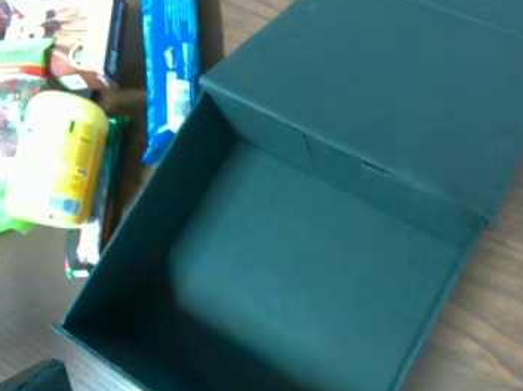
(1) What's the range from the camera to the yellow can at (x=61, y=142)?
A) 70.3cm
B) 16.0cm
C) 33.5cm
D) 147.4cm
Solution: C)
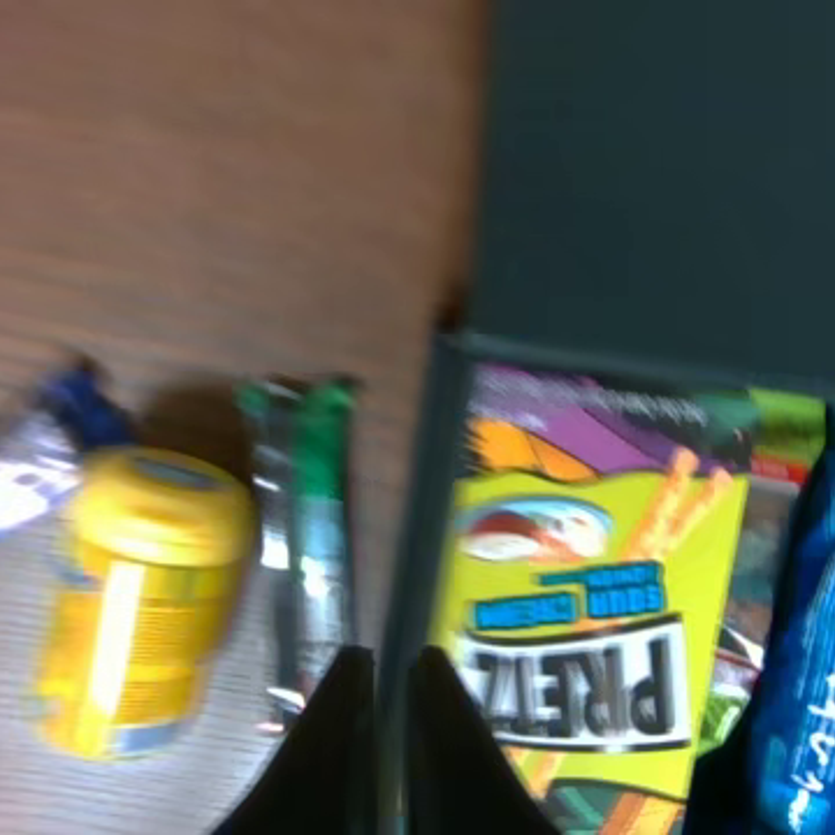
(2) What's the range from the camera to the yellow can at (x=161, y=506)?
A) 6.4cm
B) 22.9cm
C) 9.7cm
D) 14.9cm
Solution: B)
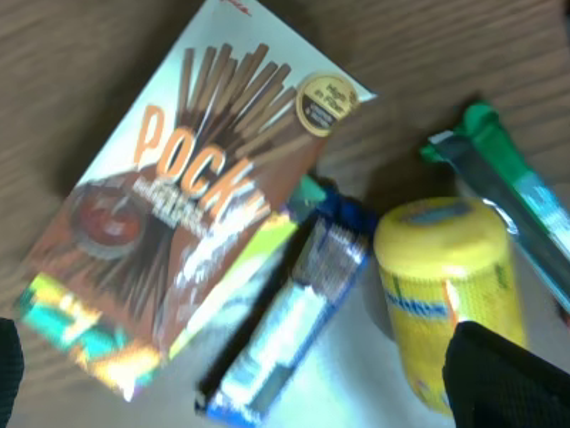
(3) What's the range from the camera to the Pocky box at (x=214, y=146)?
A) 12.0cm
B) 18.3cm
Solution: B)
